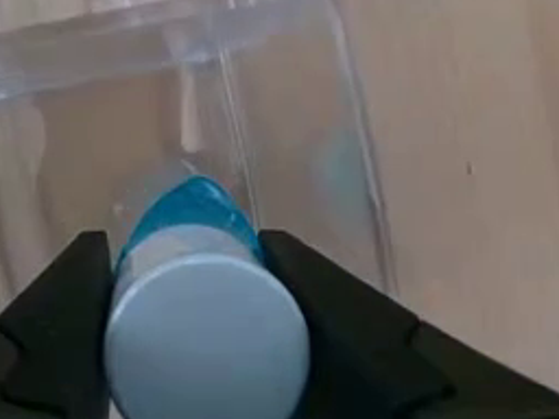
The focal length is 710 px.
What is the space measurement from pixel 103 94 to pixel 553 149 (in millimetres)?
110

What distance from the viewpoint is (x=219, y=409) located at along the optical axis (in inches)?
3.15

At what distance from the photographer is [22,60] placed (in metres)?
0.157

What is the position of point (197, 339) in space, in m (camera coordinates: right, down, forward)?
(-0.009, 0.014, 0.079)

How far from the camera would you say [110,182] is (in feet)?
0.542

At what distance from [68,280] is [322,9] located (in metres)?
0.111

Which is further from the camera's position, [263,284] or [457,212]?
[457,212]

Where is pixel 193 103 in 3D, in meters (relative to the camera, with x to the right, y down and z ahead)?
(-0.021, -0.025, 0.167)

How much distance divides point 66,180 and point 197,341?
9.6 centimetres

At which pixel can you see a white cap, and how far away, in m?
(206, 350), 0.079 m

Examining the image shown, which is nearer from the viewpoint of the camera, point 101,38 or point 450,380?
point 450,380

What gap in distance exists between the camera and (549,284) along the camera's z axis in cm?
19.4

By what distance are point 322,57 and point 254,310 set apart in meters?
0.105

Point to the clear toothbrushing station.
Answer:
[81, 84]

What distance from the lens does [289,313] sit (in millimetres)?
81

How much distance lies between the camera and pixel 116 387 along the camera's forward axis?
0.254ft

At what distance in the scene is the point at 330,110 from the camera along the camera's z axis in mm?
175

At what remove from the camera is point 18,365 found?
0.063m

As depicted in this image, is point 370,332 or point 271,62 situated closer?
point 370,332
